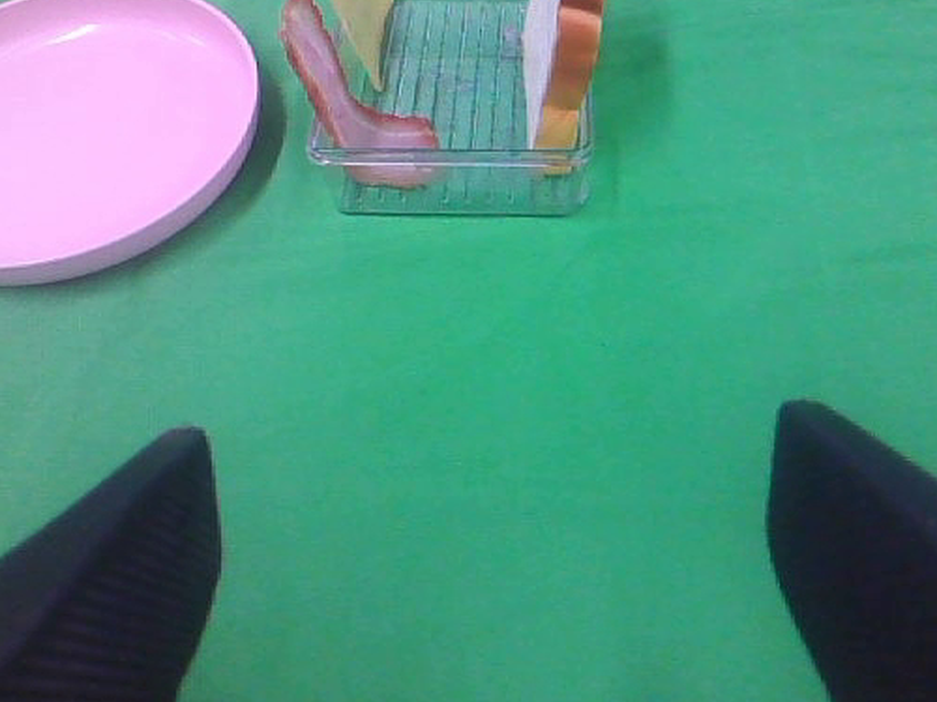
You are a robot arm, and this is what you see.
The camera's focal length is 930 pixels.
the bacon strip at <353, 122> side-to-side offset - 5.8 cm to the left
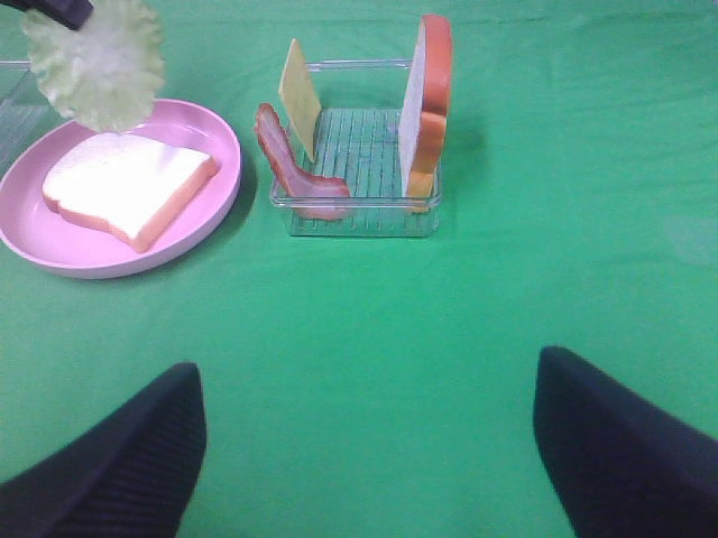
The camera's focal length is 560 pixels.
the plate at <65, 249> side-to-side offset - 23.8 cm to the left
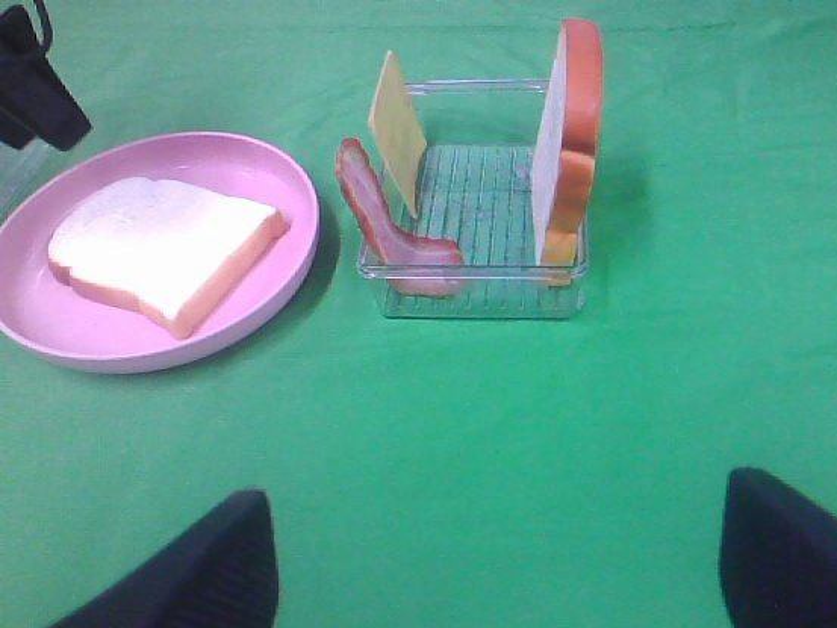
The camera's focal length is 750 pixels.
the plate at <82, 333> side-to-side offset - 24.1 cm to the left
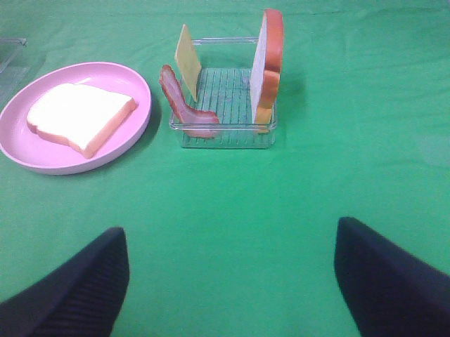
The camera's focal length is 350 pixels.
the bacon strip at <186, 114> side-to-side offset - 4.8 cm to the left
